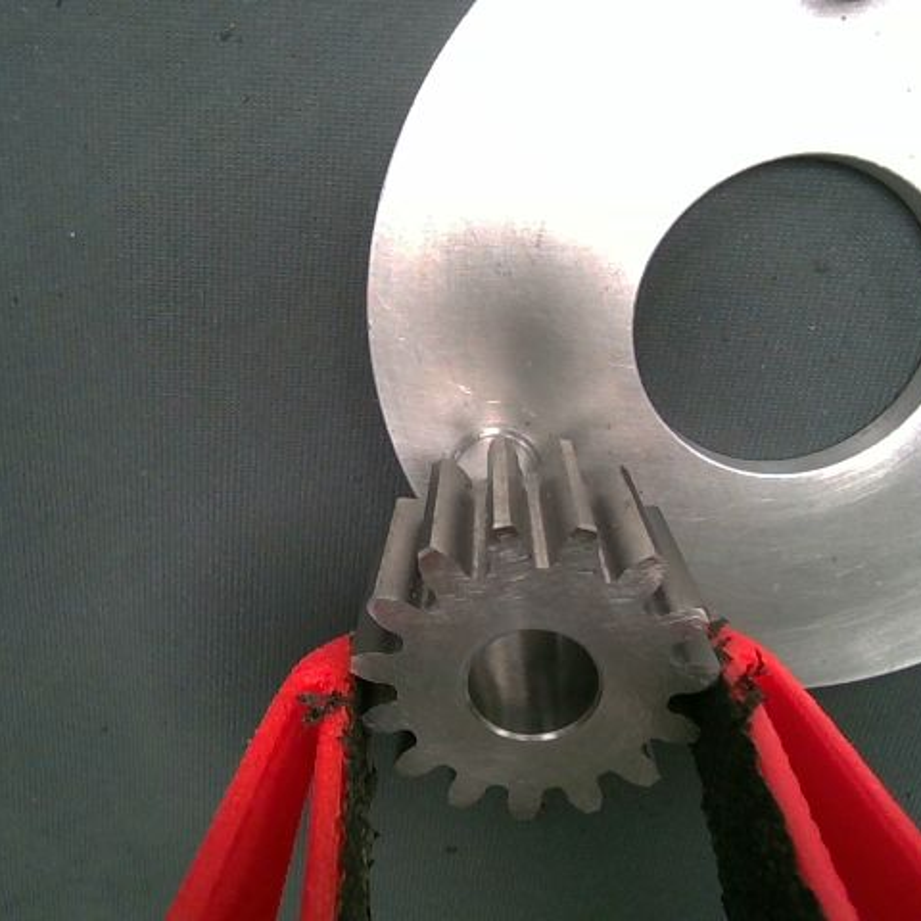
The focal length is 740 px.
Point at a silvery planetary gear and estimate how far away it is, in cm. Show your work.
Location: (530, 672)
Endpoints: (438, 463), (599, 796)
Size in the image = √((599 − 438)² + (796 − 463)²) = 370 px
Physical size ≈ 4.7 cm
Distance = focal length × physical size ÷ size in the image = 740 × 4.7 ÷ 370 = 9.4 cm
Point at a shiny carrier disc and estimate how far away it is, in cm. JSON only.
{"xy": [513, 252], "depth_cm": 11.5}
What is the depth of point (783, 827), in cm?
6.6
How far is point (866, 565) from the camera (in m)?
0.127
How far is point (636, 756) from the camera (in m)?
0.086
